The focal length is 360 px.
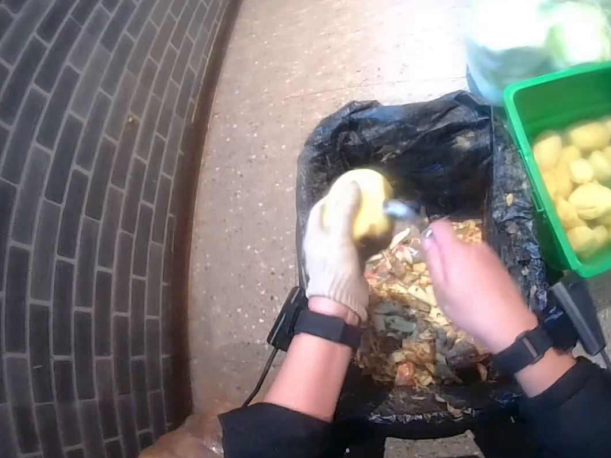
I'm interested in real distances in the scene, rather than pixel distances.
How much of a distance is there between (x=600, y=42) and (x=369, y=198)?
0.726m

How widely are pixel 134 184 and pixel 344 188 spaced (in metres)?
0.679

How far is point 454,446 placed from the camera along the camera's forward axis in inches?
26.58

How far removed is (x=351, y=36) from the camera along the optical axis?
3.540ft

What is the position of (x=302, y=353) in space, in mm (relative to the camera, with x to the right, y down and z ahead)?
(-6, 113, 311)

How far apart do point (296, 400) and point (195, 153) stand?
3.098 feet

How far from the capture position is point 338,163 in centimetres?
63.2

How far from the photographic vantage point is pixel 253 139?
3.528 ft

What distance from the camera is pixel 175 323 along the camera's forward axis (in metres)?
0.922

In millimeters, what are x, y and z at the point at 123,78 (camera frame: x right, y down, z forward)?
(-481, -367, 756)

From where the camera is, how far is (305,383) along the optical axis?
0.306 meters

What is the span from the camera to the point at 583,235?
58.1cm

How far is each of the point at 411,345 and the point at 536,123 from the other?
1.922 feet

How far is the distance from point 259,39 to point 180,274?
881 millimetres

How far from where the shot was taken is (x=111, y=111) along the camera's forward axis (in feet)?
2.396

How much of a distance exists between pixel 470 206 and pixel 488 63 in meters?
0.353

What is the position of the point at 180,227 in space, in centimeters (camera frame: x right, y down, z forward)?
(-38.1, -0.4, 102.5)

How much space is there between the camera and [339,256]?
321 millimetres
